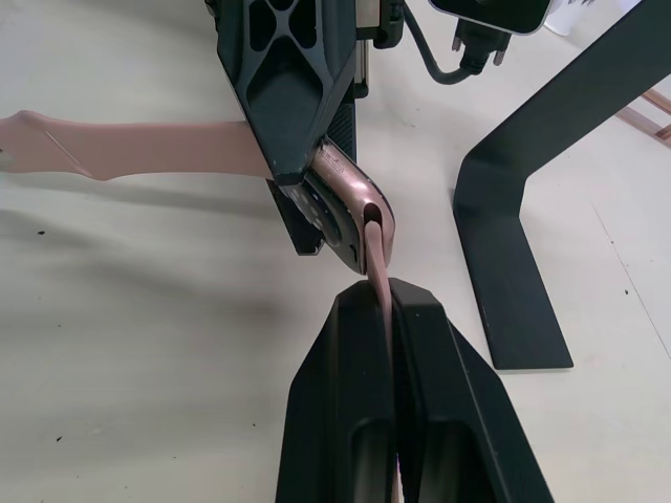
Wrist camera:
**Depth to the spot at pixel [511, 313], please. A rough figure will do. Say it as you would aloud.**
twenty-two centimetres

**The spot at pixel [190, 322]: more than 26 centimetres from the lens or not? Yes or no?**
no

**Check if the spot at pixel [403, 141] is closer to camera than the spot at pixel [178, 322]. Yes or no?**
no

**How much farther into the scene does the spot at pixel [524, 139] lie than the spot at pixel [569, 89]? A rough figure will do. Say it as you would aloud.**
three centimetres

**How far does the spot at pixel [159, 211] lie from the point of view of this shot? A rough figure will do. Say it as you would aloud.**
sixteen centimetres

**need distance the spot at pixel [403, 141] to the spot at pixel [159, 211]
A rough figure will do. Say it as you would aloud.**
fifteen centimetres

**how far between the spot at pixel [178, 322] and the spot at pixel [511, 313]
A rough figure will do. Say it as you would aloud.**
seventeen centimetres

